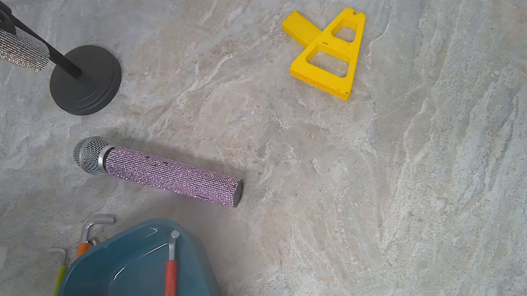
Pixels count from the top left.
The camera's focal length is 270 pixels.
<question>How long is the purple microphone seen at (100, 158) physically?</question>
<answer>265 millimeters.</answer>
